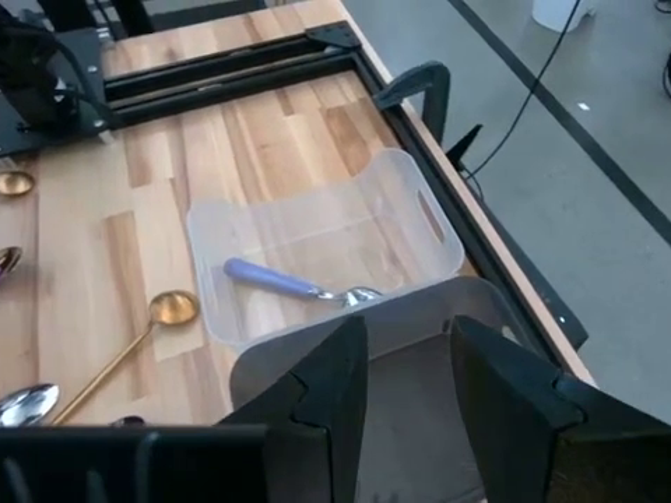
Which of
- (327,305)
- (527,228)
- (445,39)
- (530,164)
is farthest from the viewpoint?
(445,39)

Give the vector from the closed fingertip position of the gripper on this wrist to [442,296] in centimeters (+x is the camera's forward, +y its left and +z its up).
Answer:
(23.5, -6.3, -1.6)

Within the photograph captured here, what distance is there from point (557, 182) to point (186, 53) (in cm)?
132.2

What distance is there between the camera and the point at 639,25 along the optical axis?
2.01 m

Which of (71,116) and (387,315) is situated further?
(71,116)

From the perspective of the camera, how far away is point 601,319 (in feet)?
4.08

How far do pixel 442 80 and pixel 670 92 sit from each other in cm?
179.8

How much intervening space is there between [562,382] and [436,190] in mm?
405

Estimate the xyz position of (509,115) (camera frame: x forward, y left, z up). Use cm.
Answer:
(172.3, -68.0, 53.2)

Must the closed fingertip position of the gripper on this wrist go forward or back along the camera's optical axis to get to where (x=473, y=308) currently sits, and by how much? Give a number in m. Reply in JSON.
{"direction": "forward", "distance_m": 0.237}

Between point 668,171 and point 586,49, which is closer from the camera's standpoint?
point 668,171

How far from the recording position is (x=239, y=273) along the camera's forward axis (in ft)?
1.41

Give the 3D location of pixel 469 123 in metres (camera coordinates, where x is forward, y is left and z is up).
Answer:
(1.710, -0.514, 0.491)

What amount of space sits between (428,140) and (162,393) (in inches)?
14.34

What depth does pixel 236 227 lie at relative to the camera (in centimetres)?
46.8

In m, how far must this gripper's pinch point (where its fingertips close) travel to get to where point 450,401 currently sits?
0.28

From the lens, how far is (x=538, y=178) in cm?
154.0

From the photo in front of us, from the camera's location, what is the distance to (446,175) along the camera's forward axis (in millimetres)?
466

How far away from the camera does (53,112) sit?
1.714 feet

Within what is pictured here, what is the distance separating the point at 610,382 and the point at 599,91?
1235 millimetres

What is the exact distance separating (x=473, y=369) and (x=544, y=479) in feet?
0.09

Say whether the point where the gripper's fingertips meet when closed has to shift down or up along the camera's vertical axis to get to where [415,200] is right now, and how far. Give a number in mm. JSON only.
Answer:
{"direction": "up", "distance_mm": 65}

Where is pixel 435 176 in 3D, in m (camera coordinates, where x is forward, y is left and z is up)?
(0.470, -0.105, 0.078)

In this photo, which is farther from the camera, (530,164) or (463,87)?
(463,87)

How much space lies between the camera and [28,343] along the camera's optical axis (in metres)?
0.41

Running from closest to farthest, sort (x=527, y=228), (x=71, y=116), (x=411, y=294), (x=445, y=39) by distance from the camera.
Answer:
(x=411, y=294) → (x=71, y=116) → (x=527, y=228) → (x=445, y=39)

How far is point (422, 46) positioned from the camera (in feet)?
6.54
